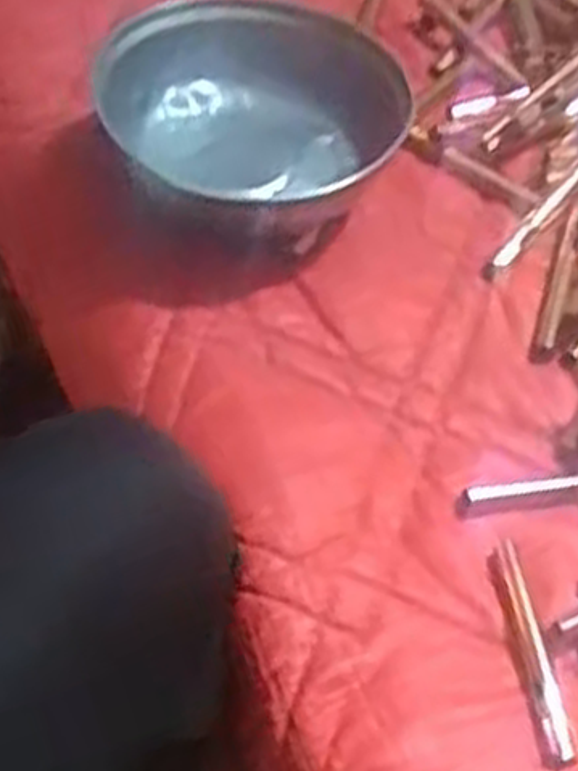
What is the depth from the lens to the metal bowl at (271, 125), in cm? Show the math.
Edge pixels: (93, 112), (412, 112)
True size across the view ≈ 15.0 cm
Size in pixels = 412 − 93 = 319 px
Focal length ≈ 1250 px
Distance from the camera = focal length × true size ÷ size in pixels = 1250 × 15.0 ÷ 319 = 58.8 cm
